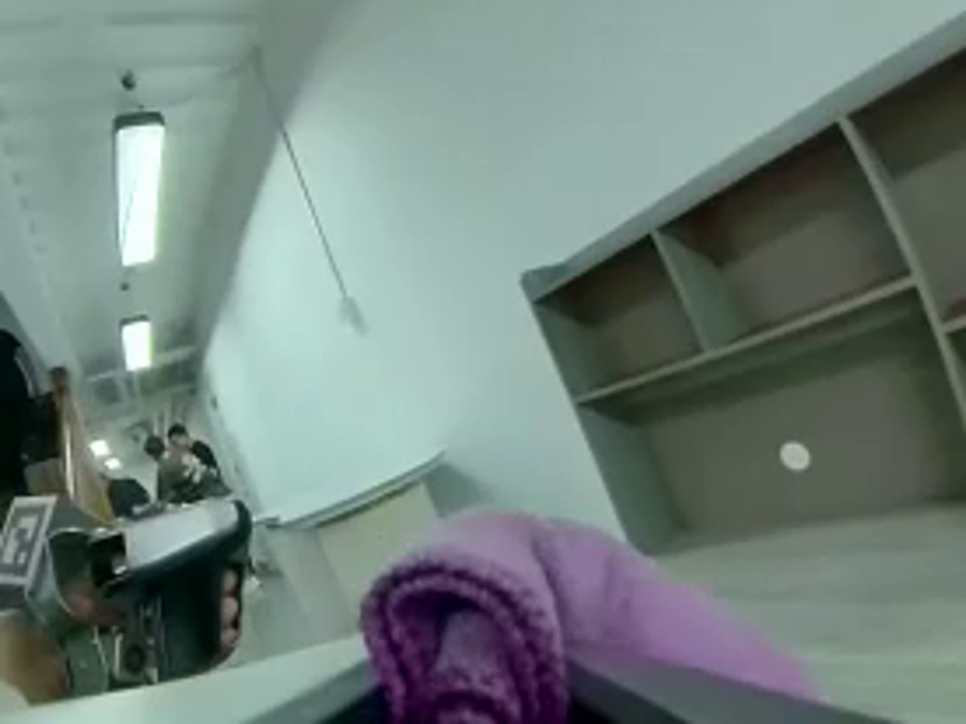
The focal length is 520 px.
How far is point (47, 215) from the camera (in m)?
2.211
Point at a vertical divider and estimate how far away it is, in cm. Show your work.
Position in the image: (712, 313)
Endpoints: (673, 236), (726, 342)
Apparent size = √((726 − 673)² + (342 − 236)²) = 119 px
Real size ≈ 18.5 cm
Depth = focal length × real size / apparent size = 520 × 18.5 / 119 = 80.8 cm
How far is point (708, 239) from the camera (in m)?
0.835
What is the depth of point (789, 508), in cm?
83.0
